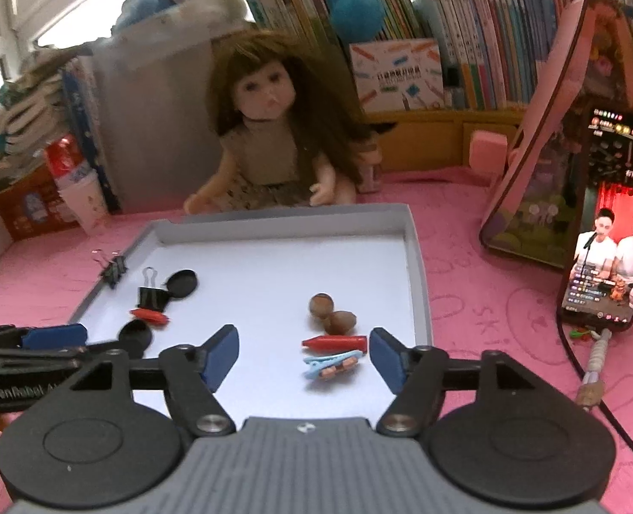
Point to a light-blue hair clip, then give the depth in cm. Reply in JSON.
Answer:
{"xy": [332, 364], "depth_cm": 19.3}

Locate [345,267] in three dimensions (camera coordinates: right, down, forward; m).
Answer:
(0.026, 0.010, 0.284)

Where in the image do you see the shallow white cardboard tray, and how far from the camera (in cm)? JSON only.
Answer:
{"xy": [418, 256], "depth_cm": 23.5}

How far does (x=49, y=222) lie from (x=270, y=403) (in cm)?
64.1

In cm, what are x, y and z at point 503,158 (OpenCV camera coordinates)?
(17.6, -9.2, 25.3)

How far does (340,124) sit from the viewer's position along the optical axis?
1.097 feet

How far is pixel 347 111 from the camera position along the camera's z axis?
336mm

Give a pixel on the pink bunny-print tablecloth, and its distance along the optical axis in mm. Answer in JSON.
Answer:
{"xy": [482, 325], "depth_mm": 213}

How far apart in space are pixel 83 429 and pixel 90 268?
16.11 inches

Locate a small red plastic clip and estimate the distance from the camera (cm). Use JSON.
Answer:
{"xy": [334, 343], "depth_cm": 20.9}

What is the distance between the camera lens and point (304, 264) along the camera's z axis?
297 mm

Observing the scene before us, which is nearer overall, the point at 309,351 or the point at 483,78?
the point at 309,351

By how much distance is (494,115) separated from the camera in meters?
0.35

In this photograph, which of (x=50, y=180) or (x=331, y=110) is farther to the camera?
(x=50, y=180)

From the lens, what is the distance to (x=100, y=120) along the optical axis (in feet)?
1.33

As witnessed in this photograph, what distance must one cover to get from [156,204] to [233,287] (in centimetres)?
28.6

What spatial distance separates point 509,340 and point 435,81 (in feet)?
1.06

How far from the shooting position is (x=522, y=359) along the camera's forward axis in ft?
0.59

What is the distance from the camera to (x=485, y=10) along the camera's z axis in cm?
28.4

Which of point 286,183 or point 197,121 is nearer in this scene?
point 286,183

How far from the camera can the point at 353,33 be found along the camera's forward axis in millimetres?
333
